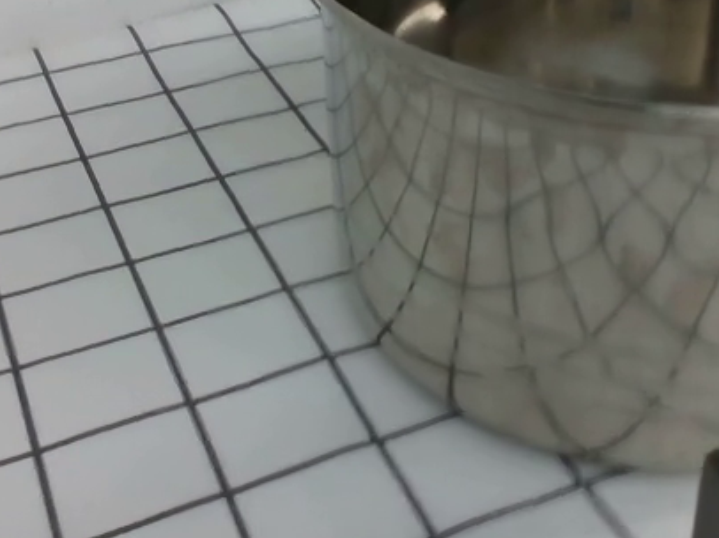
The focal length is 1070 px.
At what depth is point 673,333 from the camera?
0.276m

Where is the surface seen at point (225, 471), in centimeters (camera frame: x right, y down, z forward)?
(-4.0, 6.1, 32.1)

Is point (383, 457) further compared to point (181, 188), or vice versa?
point (181, 188)

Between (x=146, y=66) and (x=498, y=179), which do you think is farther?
(x=146, y=66)

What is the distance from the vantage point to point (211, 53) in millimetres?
529

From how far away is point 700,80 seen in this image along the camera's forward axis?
429 mm

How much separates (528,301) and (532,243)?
21 mm

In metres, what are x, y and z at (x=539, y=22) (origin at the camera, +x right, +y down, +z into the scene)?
(0.072, -0.100, 0.431)

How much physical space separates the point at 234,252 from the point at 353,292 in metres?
0.051

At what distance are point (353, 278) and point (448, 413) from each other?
74 millimetres

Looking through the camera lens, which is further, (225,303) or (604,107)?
(225,303)

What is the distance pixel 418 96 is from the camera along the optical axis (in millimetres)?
264

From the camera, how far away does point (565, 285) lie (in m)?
0.276

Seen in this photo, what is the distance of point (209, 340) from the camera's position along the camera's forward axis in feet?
1.202

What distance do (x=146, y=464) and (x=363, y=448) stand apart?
0.216 feet

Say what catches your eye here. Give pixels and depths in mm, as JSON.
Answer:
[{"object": "steel pot", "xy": [629, 119], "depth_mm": 232}]

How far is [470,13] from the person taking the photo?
418 mm

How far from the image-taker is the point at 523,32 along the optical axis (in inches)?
17.00
